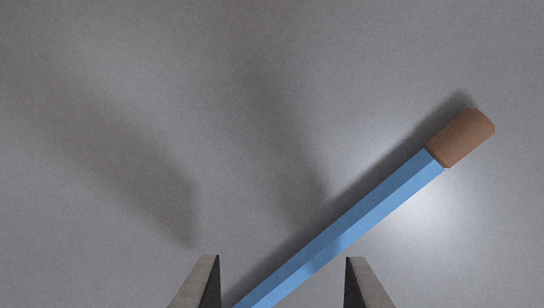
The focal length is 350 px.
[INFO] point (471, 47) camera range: 0.081 m.
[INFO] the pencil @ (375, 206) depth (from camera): 0.090 m.
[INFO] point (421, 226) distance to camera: 0.101 m.
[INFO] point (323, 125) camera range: 0.090 m.
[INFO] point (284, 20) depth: 0.080 m.
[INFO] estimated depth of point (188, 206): 0.101 m.
